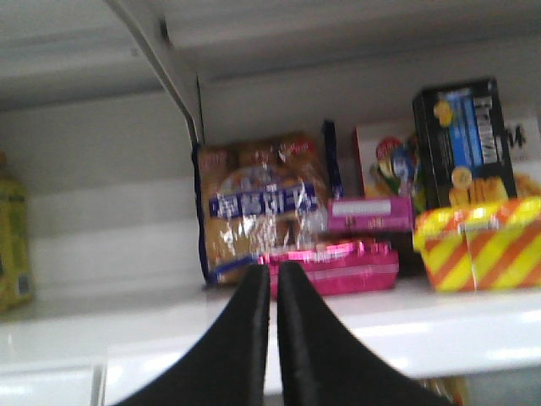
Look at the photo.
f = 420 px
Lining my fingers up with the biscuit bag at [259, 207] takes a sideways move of eleven millimetres left.
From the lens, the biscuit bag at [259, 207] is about five hundred thirty-two millimetres away.
